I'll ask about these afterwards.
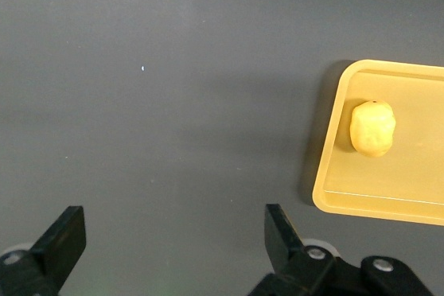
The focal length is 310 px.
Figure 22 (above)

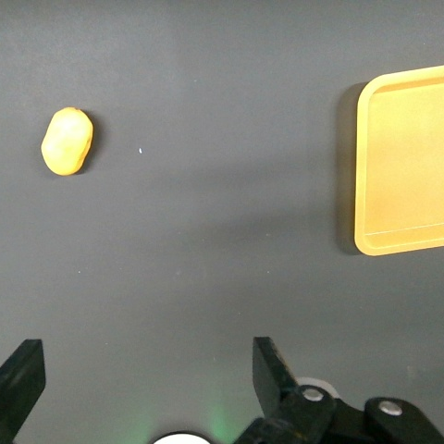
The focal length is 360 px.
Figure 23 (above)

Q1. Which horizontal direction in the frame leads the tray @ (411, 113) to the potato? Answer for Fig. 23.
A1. Left.

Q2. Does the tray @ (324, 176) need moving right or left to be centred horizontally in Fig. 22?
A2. Left.

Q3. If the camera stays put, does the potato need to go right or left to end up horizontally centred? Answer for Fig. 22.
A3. Left.

